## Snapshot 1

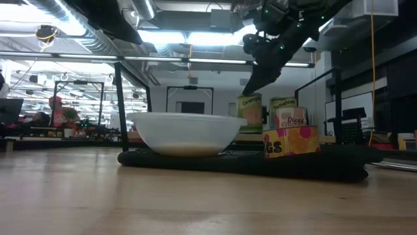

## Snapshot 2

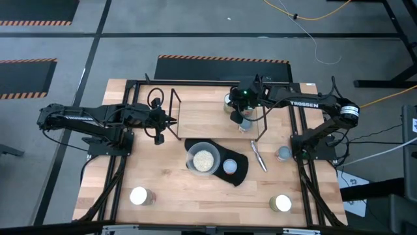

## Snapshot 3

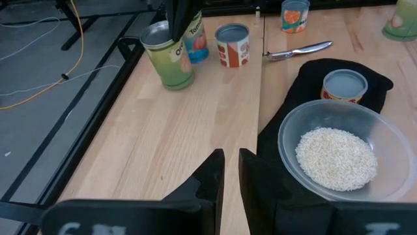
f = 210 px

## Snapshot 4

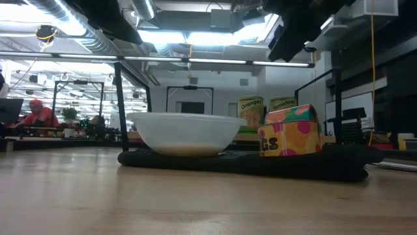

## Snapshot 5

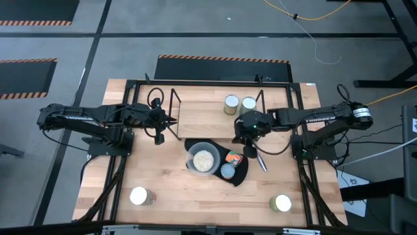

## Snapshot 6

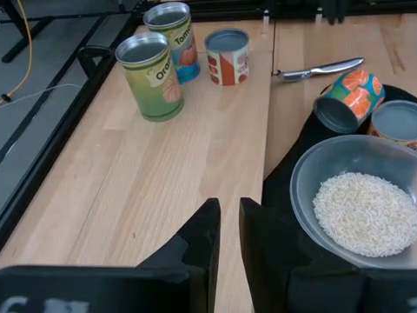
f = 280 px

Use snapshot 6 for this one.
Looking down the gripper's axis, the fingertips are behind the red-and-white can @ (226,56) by 31.8 cm.
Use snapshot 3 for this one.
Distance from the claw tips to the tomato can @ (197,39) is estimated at 35.9 cm.
